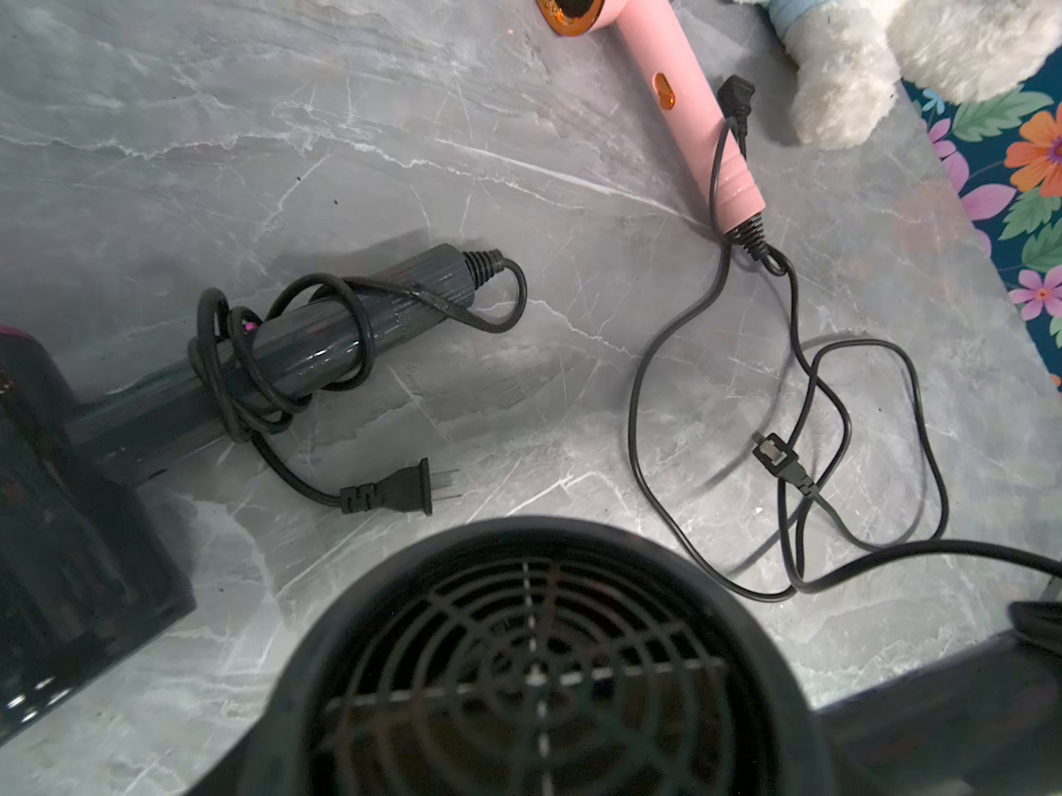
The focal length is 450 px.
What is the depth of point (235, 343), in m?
0.17
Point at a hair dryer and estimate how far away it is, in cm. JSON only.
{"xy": [697, 128], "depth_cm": 30.5}
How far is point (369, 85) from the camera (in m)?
0.26
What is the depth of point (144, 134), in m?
0.21
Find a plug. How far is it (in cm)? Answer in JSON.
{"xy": [405, 490], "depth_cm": 21.5}
